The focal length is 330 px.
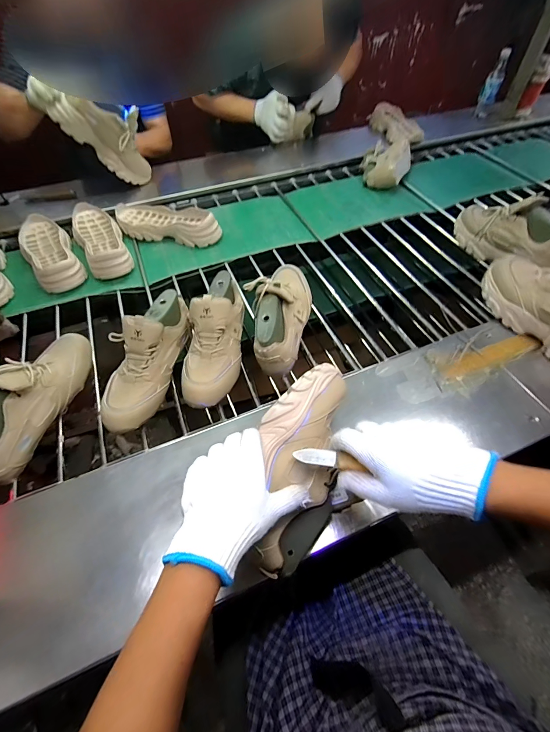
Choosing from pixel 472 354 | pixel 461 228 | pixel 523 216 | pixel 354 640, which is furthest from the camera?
pixel 461 228

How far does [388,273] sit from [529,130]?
1.184m

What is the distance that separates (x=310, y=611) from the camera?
0.545m

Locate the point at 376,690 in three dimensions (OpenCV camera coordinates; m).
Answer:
(0.117, 0.376, 0.383)

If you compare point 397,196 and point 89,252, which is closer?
point 89,252

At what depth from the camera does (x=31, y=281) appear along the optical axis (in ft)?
2.708

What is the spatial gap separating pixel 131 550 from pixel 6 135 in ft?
4.312

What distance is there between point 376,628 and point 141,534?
14.97 inches

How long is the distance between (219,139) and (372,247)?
3.917 ft

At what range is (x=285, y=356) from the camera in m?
0.614

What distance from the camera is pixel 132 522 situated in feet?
1.536

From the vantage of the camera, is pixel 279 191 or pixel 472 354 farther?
pixel 279 191

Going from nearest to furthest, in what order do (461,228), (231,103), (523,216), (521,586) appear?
(523,216)
(461,228)
(521,586)
(231,103)

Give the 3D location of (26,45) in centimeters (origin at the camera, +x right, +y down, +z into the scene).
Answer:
(-75.3, -97.2, 100.1)

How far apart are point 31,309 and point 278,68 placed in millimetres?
1133

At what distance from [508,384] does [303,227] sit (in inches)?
26.00

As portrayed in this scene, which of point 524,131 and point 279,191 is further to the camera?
point 524,131

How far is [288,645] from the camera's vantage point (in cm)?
48.8

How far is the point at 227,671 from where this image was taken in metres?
0.521

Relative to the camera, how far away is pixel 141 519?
18.53 inches

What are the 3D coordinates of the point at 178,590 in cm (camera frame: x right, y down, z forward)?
(-8.4, 19.5, 28.6)

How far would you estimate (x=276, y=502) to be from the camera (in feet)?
1.241

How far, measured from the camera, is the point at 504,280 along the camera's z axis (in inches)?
26.66
